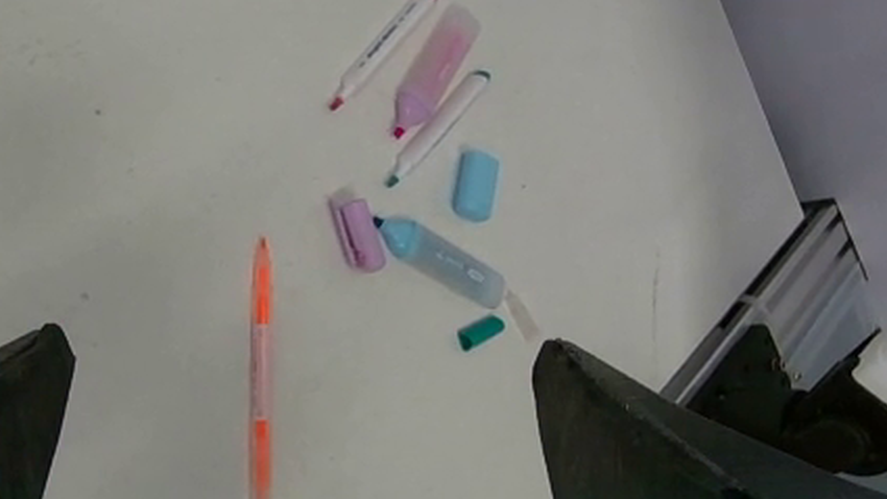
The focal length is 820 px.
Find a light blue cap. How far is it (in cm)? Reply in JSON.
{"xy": [476, 170], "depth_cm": 50.3}
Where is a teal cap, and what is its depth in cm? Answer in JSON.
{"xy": [483, 330], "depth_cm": 50.0}
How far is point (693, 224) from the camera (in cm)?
64.8
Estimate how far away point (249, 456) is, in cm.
41.3
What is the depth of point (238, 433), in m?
0.411
